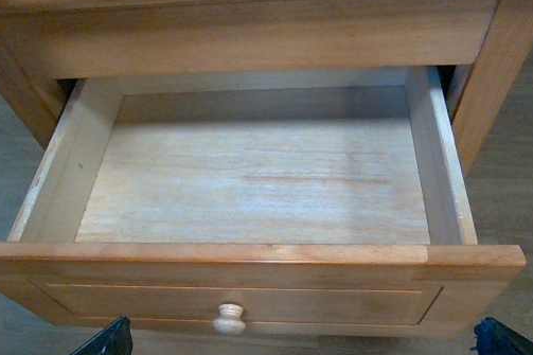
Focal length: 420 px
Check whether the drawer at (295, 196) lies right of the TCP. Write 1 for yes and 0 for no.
1
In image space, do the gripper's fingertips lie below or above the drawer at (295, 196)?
below
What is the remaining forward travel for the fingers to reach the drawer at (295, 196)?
29.7 centimetres
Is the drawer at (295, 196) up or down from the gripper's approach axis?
down
